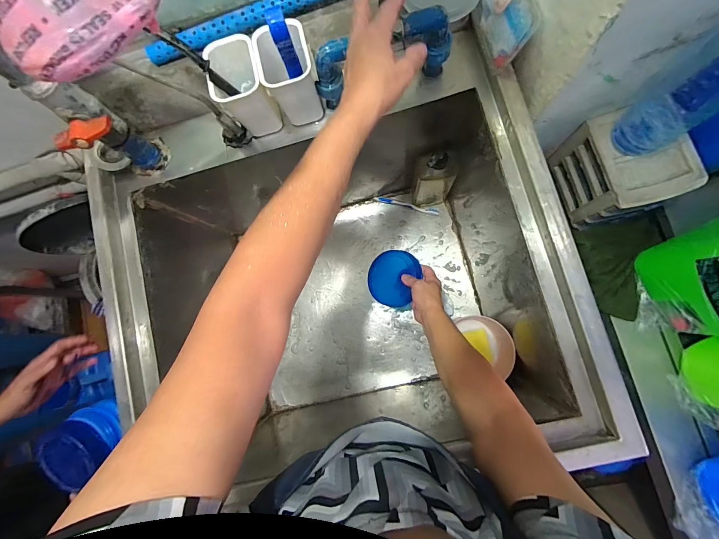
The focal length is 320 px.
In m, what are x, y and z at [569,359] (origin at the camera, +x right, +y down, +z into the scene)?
(0.297, 0.127, 0.451)

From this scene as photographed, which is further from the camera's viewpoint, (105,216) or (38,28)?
(105,216)

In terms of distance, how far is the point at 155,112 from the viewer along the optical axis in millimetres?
550

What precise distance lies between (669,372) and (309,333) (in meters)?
0.803

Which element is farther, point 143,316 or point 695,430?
point 695,430

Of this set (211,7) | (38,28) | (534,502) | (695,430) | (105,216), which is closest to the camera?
(38,28)

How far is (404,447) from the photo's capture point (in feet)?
1.122

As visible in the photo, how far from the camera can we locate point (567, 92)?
42.7cm

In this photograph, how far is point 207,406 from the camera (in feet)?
0.710

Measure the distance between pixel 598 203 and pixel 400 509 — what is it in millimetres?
606

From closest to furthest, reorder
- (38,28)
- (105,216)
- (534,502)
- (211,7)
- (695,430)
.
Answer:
(38,28)
(534,502)
(211,7)
(105,216)
(695,430)

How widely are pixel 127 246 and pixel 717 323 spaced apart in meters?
0.981

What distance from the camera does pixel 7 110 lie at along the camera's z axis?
901mm

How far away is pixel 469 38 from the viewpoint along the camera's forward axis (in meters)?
0.513

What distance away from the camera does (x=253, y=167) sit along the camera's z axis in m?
0.694

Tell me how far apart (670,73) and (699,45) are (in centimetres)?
4.4

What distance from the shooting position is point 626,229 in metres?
0.652

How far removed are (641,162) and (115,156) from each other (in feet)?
2.986

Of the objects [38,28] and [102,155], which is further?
[102,155]

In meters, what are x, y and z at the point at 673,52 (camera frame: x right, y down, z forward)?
(0.409, -0.282, 0.415)

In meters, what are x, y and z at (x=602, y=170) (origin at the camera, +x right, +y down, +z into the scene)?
(0.416, -0.170, 0.545)

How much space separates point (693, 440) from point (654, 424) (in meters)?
0.072

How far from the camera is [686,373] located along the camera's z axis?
0.609 metres
